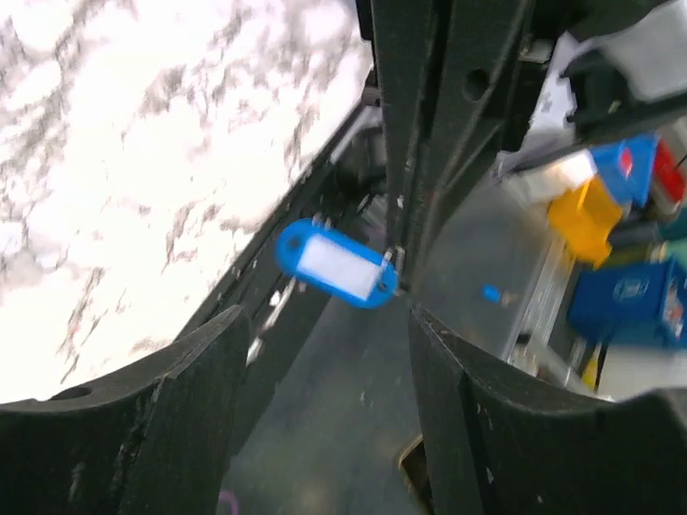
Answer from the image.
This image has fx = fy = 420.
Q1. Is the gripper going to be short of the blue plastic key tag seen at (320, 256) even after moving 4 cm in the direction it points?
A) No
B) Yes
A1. A

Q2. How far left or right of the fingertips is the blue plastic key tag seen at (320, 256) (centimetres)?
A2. 0.4 cm to the left

